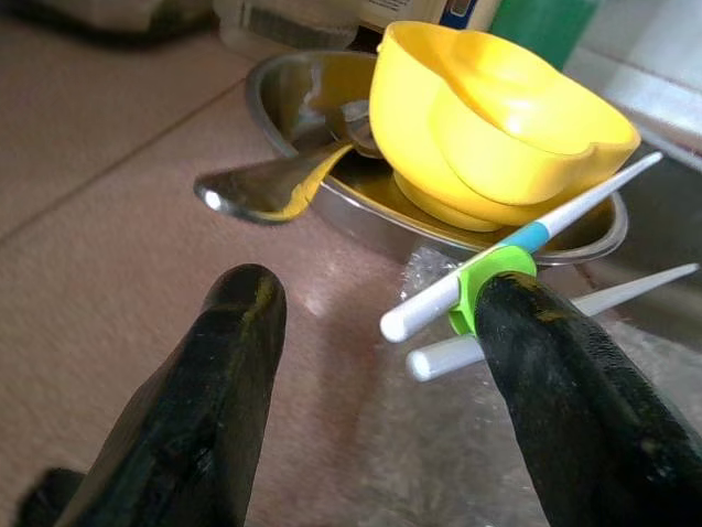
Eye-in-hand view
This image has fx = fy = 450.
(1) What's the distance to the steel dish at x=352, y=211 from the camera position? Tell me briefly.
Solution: Roughly 141 mm from the viewpoint.
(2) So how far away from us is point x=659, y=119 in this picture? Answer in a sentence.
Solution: That's 454 mm.
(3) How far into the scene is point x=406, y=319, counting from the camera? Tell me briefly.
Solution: Roughly 101 mm.
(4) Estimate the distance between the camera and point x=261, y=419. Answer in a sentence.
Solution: It's roughly 80 mm from the lens.
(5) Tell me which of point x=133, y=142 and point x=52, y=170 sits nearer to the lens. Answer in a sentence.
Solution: Point x=52, y=170 is closest.
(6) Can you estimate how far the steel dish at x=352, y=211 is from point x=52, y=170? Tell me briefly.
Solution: About 108 mm apart.
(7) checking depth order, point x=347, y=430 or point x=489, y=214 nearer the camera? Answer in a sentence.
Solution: I'd say point x=347, y=430.
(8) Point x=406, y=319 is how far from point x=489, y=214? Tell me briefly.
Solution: Somewhere around 69 mm.
